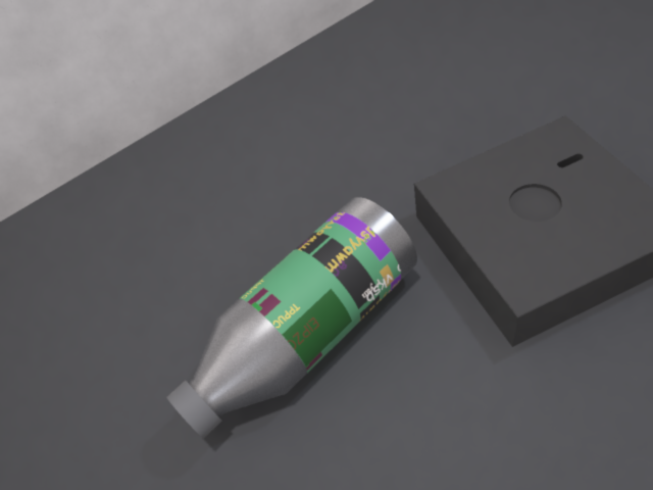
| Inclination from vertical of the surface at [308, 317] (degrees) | 47 |
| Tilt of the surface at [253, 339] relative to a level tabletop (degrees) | 20 |
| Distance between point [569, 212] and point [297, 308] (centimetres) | 17.1 |
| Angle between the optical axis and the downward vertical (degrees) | 39 |
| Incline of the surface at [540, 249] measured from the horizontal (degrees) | 0 |
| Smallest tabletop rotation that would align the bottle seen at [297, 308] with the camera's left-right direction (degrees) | 44 |
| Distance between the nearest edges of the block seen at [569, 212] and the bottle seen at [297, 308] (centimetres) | 2.5 |
